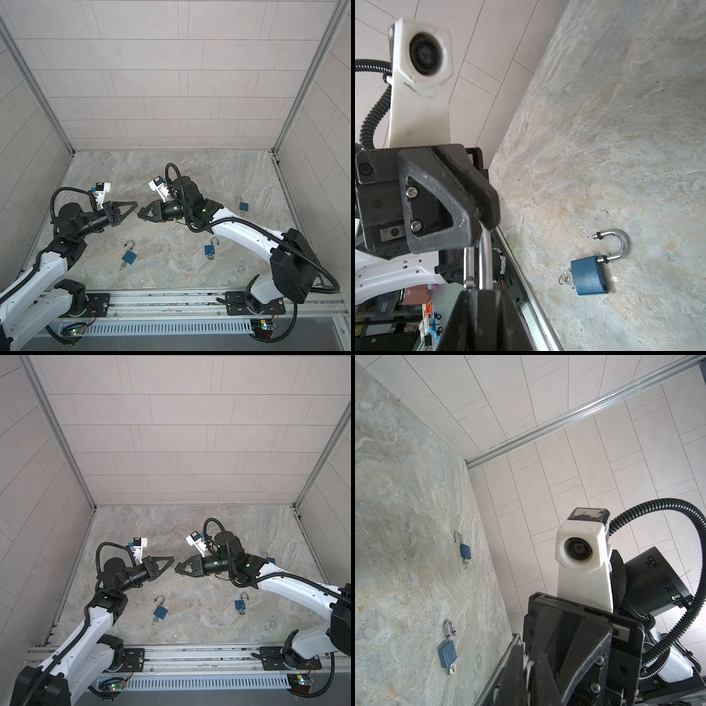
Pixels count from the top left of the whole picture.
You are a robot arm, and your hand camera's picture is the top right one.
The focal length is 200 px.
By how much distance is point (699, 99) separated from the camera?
286mm

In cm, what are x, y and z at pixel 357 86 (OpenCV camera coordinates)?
(-41.1, -20.4, 39.6)

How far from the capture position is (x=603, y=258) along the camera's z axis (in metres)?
0.29

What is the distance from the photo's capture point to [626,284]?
27.6cm

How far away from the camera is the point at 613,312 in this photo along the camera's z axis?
275 mm

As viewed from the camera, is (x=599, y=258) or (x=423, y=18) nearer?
(x=599, y=258)

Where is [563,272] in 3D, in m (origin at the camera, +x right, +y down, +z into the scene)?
(0.050, 0.149, 0.335)

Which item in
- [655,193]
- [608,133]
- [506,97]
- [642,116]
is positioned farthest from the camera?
[506,97]

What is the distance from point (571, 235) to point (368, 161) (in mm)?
308

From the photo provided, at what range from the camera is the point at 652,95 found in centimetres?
32.2

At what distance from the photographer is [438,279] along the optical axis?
0.32m

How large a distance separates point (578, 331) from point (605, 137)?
0.889 ft

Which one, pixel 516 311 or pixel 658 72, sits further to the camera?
pixel 658 72

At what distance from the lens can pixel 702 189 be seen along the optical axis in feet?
0.85

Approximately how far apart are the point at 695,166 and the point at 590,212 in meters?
0.12

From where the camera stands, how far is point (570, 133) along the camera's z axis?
0.40 m

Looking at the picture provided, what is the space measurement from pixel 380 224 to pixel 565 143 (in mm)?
344
